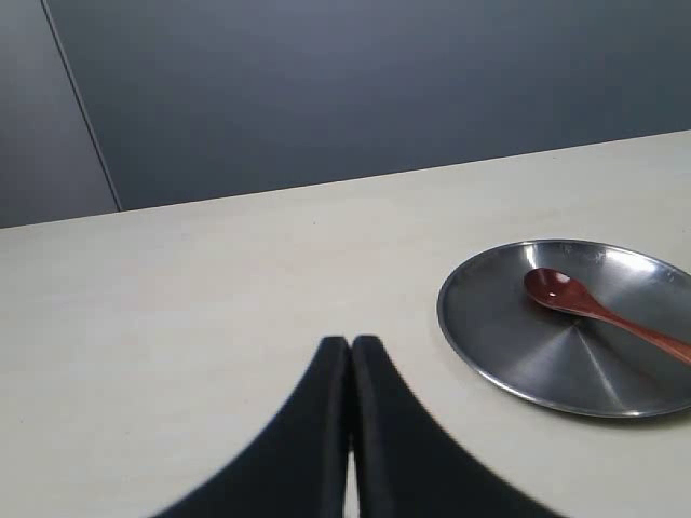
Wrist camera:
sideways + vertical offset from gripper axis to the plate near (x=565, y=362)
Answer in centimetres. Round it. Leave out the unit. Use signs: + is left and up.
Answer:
-15, -14
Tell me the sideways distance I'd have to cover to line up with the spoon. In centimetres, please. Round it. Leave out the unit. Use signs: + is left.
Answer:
-17
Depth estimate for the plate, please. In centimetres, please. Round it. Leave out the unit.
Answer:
36
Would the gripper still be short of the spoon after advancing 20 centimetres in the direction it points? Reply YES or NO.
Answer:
YES
